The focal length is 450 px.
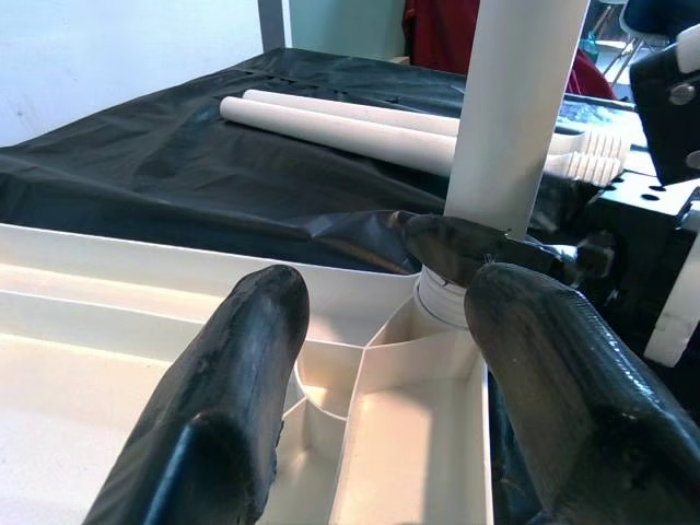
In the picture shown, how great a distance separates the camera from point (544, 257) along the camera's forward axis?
0.153 m

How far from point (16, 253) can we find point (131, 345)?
133 millimetres

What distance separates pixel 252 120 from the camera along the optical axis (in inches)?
20.29

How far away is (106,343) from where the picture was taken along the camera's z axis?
0.754 feet

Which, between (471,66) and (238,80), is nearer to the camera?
(471,66)

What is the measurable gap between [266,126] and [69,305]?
1.103 ft

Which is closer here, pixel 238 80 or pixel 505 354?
pixel 505 354

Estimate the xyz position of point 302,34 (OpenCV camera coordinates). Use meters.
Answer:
(-0.110, -0.485, 0.923)

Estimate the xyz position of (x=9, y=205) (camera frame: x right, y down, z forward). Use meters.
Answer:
(-0.298, -0.051, 0.377)

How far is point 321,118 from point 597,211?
364 mm

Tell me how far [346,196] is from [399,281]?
0.561ft

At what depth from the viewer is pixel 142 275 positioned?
10.94 inches

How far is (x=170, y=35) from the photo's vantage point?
2.107 feet

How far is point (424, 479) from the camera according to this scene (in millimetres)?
182

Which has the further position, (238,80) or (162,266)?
(238,80)

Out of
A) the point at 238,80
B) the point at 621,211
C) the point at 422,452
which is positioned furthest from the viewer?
the point at 238,80

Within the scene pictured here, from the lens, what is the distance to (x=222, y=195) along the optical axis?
40.0cm

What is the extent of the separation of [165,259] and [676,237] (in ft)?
0.835

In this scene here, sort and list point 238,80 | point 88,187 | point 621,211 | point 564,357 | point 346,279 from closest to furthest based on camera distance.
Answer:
1. point 564,357
2. point 621,211
3. point 346,279
4. point 88,187
5. point 238,80

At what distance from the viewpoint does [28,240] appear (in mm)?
284

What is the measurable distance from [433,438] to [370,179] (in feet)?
0.873

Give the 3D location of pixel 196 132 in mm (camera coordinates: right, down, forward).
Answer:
(-186, -154, 515)

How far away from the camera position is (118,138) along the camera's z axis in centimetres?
50.0
